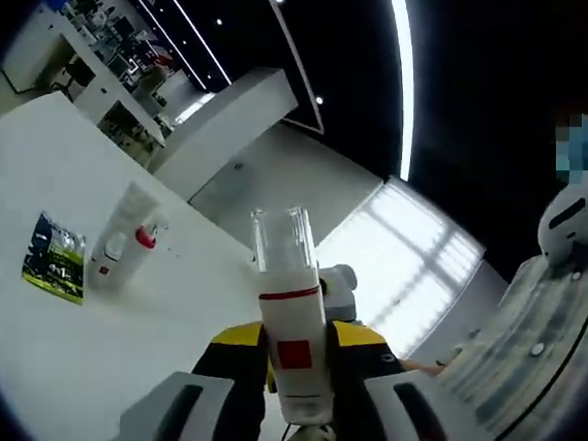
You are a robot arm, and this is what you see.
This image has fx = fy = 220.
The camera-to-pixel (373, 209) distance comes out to 9.0ft.
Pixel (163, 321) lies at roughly 1.1ft from the camera.
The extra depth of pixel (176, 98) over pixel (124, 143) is 6.8ft.
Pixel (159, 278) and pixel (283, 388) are 1.5ft apart.
